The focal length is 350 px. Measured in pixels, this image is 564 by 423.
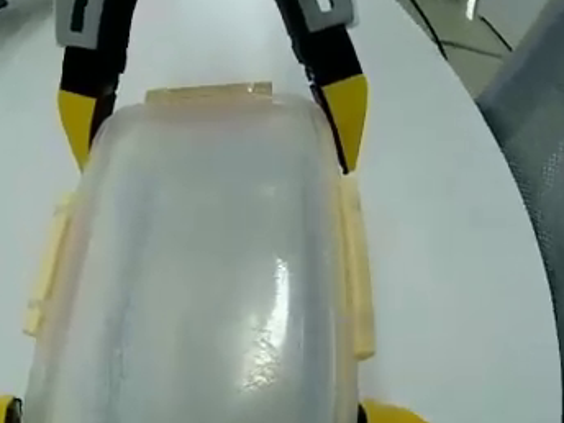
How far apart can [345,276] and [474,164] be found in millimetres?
192

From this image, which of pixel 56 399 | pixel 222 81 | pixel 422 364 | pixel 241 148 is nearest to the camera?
pixel 56 399

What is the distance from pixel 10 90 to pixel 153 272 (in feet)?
1.194

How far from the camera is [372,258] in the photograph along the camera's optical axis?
0.195 m

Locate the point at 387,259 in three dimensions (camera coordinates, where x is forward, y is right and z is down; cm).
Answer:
(19.4, 6.2, 2.6)

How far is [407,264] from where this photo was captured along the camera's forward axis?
0.634 feet

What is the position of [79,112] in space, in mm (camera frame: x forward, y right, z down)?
(134, -89, -48)

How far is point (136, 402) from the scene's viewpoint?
85mm

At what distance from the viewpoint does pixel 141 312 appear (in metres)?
0.100

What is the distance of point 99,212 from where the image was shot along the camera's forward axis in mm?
119

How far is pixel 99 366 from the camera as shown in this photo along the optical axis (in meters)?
0.089

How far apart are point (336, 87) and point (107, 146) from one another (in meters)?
0.102

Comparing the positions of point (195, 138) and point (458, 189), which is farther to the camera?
point (458, 189)

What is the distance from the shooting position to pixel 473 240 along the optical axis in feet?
0.669

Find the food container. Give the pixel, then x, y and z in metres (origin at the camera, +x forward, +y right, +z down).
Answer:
[197, 312], at (0.101, -0.025, 0.031)

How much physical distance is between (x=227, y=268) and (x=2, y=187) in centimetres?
23.7

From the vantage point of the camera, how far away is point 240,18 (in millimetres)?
345

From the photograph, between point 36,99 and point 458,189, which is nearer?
point 458,189
